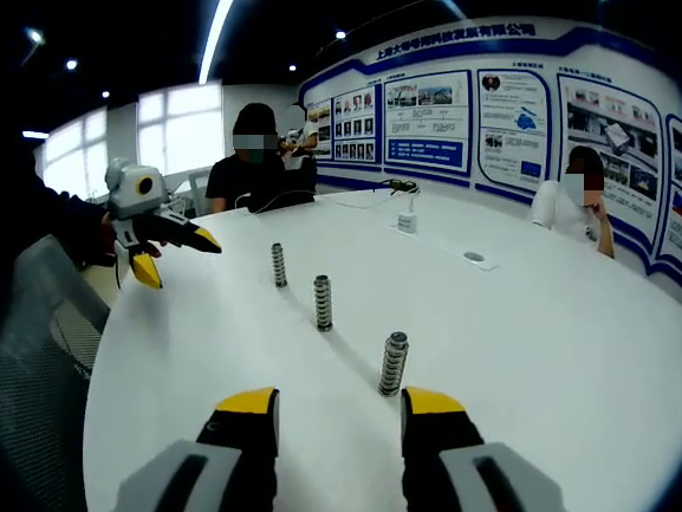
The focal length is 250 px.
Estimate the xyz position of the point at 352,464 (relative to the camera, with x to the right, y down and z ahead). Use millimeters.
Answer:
(7, 128, 115)

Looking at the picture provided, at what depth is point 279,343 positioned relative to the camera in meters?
0.221

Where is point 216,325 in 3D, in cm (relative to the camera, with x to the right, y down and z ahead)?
(-13.6, 7.4, 24.1)

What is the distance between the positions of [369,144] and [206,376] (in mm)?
3306

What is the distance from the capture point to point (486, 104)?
5.241ft

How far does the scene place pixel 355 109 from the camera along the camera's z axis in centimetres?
307.1

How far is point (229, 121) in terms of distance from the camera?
3.889 m

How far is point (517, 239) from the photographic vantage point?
1.739ft

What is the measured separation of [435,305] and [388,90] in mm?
3049

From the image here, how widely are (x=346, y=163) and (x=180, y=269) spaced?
3.479 meters

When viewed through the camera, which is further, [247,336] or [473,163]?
[473,163]

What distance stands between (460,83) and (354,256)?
235.9 cm

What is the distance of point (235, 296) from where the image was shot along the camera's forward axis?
0.977 ft

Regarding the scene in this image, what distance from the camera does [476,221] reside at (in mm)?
656

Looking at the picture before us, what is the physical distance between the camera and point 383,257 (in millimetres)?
408

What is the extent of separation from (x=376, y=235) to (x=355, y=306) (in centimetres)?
25.3

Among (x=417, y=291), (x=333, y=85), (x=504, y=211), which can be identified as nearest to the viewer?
(x=417, y=291)

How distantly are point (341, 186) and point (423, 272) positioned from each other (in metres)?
3.638

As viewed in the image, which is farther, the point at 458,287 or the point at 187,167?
the point at 187,167

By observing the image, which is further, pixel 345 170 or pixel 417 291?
pixel 345 170

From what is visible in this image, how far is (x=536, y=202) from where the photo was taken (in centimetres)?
89.3

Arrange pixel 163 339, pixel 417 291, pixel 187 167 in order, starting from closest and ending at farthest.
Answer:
pixel 163 339 → pixel 417 291 → pixel 187 167

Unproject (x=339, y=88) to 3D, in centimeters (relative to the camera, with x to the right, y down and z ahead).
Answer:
(-1.8, -259.6, 321.3)
